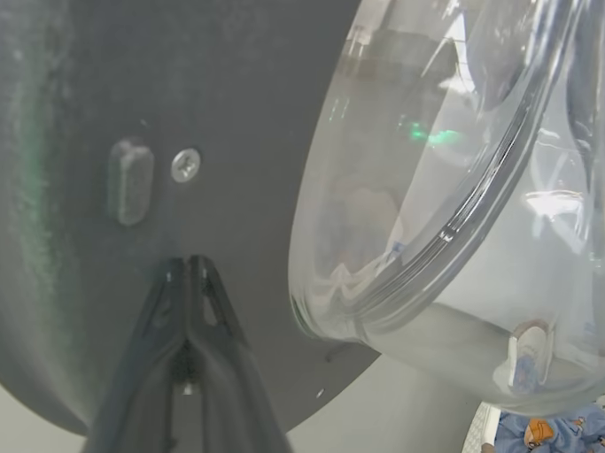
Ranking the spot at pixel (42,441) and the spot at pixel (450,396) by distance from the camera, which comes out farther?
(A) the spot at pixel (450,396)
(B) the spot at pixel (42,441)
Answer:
A
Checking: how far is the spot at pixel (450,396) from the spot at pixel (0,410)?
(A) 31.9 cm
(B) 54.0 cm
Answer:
B
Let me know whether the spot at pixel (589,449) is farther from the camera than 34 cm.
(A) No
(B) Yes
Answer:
B
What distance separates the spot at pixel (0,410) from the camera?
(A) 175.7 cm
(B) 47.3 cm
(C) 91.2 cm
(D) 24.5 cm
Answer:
B
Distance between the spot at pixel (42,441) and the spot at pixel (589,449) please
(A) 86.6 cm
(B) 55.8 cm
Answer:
B
